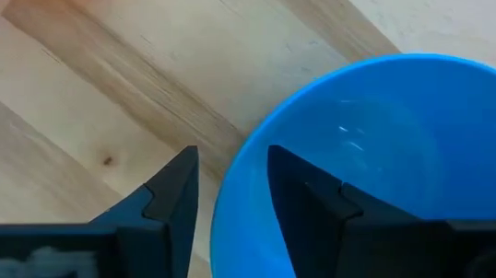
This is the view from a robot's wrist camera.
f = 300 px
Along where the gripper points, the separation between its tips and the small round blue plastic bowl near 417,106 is 20 millimeters.
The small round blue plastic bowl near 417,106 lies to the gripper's right.
